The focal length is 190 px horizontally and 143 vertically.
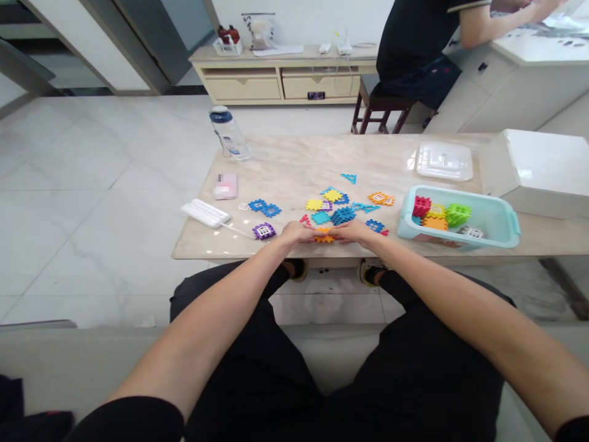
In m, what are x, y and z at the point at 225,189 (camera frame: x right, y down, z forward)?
(-0.228, -0.141, 0.680)

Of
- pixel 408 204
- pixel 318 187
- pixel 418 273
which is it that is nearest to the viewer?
pixel 418 273

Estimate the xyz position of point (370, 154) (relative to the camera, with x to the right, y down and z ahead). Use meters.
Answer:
(0.307, -0.354, 0.742)

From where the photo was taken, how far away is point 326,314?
85.1 cm

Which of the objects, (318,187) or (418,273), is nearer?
(418,273)

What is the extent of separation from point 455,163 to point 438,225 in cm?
40.2

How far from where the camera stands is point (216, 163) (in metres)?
0.77

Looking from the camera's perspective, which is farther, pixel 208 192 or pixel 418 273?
pixel 208 192

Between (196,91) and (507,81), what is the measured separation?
7.757 ft

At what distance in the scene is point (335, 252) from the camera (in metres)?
0.53

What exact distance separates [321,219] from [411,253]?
0.31 meters

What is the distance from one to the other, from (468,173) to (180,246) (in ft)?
3.25

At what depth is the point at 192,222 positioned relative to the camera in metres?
0.63

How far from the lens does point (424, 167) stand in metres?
0.66

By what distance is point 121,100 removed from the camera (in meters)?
2.00

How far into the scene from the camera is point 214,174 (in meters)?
0.74

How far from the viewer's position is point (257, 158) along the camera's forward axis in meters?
0.77

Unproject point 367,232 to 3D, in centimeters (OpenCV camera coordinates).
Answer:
(15.4, 3.2, 39.2)

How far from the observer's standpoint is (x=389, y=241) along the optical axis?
349 mm

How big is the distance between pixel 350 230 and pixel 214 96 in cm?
191.5

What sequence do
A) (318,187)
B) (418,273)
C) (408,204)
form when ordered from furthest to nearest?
(318,187), (408,204), (418,273)

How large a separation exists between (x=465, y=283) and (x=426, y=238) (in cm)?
28.0
